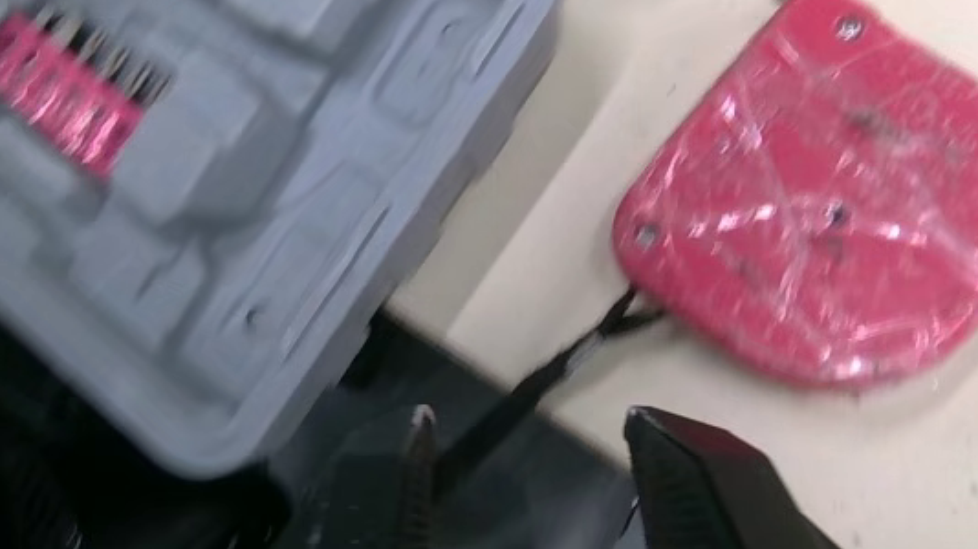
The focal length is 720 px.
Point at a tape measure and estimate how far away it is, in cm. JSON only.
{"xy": [843, 238], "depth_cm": 12.0}
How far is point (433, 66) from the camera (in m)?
0.14
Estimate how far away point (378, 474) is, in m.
0.07
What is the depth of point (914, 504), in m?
0.12
